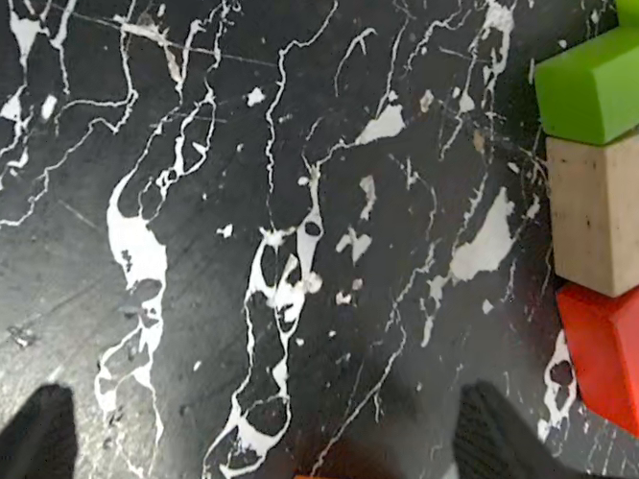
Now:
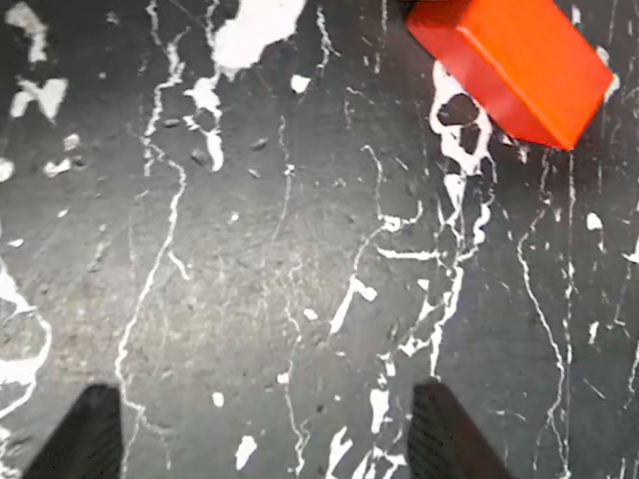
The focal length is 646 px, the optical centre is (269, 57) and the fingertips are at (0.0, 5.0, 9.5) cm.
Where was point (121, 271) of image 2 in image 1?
[344, 394]
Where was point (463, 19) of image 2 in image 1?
[616, 315]
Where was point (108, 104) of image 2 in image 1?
[386, 267]
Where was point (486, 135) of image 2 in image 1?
[571, 400]
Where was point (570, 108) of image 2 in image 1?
out of view
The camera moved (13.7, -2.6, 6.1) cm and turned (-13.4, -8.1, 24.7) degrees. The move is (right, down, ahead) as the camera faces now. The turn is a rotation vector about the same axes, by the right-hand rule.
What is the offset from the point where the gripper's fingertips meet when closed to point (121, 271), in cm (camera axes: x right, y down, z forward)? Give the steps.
In image 1: (344, 394)
Lens distortion: small
With the camera's turn undone = (344, 394) rotated by (13.4, 8.1, -24.7) degrees = (525, 156)
Shift in x = 525 - 121 = 404 px
Pixels from centre = 525 - 269 = 256 px
Depth = (focal length * move right - pixels from centre * move ahead) / shift = (646 * 13.7 - 256 * 6.1) / 404 = (8850.2 - 1561.6) / 404 = 7288.6 / 404 = 18.0 cm
Right of the camera: about -4.1 cm
Down from the camera: about 5.6 cm
Offset = (right, down, depth) - fingertips = (-4.1, 5.6, 18.0) - (0.0, 5.0, 9.5) = (-4.1, 0.6, 8.5) cm
Is that point where the fingertips would close? no
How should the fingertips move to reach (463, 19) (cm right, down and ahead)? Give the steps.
In image 1: (616, 315)
Lens distortion: small
With the camera's turn undone = (616, 315) rotated by (13.4, 8.1, -24.7) degrees = (777, -21)
Shift in x = 777 - 463 = 314 px
Pixels from centre = 777 - 269 = 508 px
Depth = (focal length * move right - pixels from centre * move ahead) / shift = (646 * 13.7 - 508 * 6.1) / 314 = (8850.2 - 3098.8) / 314 = 5751.4 / 314 = 18.3 cm
Right of the camera = (x - centre x) * depth / focal length = (463 - 269) * 18.3 / 646 = 5.5 cm
Down from the camera = (y - centre y) * depth / focal length = (19 - 57) * 18.3 / 646 = -1.1 cm
Offset = (right, down, depth) - fingertips = (5.5, -1.1, 18.3) - (0.0, 5.0, 9.5) = (5.5, -6.1, 8.8) cm
Is that point where the fingertips would close? no
